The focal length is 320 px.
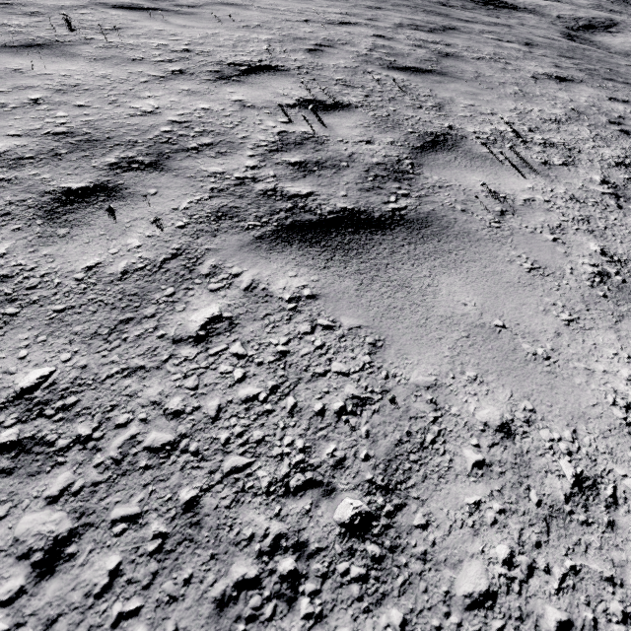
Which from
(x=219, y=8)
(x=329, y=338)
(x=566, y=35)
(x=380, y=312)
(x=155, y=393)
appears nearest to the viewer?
(x=155, y=393)

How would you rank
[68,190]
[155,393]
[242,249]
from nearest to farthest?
[155,393]
[242,249]
[68,190]

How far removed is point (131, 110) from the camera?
2.41 m

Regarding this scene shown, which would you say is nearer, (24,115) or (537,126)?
(24,115)

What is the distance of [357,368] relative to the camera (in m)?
1.21

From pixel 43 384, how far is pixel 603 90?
8.84 metres

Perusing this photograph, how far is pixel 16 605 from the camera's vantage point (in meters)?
0.72

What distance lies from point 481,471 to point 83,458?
4.00 feet

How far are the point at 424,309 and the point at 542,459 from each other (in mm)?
696

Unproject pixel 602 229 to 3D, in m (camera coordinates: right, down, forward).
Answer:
(1.98, -0.60, 2.18)

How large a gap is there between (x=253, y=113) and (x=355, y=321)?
227 cm

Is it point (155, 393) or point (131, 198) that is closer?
point (155, 393)

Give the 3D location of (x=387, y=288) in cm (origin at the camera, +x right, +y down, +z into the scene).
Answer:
(35, -13, 150)

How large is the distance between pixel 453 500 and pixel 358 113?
324 centimetres

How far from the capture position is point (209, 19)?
15.9 feet

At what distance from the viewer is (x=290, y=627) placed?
2.46 feet

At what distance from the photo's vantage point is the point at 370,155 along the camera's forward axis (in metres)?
2.47

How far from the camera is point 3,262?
4.33 feet

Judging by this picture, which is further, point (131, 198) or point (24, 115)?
point (24, 115)

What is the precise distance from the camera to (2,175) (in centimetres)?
171

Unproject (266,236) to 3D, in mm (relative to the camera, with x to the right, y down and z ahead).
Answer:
(-254, -413, 1644)

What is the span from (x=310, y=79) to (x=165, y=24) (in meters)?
2.67

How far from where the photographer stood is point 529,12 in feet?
239
